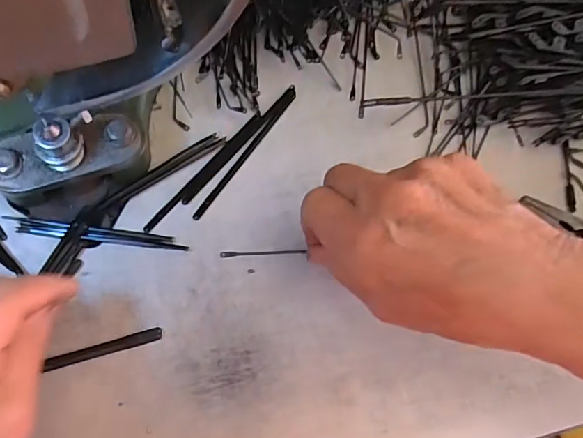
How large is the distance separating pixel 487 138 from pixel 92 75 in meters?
0.24

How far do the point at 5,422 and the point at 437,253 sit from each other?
0.615 feet

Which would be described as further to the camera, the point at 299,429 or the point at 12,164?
the point at 299,429

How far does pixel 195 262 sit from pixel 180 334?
4.2 cm

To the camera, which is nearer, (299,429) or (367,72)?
(299,429)

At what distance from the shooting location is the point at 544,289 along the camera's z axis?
21.3 cm

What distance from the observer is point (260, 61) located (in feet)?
1.06

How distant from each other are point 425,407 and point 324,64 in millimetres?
213

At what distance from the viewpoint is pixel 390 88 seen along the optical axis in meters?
0.34

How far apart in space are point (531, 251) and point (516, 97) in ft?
0.50

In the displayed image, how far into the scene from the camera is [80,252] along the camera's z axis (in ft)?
0.88

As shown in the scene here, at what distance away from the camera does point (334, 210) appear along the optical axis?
0.24m

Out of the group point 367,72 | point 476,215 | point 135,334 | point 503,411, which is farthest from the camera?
point 367,72

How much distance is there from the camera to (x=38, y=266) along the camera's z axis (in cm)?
25.9

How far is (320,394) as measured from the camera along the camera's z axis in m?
0.28

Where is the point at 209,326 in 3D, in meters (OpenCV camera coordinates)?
(-0.047, 0.061, 0.274)

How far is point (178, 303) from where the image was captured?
0.896 ft

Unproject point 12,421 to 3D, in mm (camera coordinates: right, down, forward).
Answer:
(-112, 81, 176)

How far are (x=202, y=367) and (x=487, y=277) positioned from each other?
14.9 cm

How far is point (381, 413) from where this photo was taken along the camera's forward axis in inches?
11.03

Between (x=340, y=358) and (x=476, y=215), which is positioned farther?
(x=340, y=358)

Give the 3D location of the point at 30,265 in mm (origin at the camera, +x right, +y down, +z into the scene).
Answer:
(-149, 26, 261)

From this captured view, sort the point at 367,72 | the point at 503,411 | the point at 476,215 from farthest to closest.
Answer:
the point at 367,72, the point at 503,411, the point at 476,215
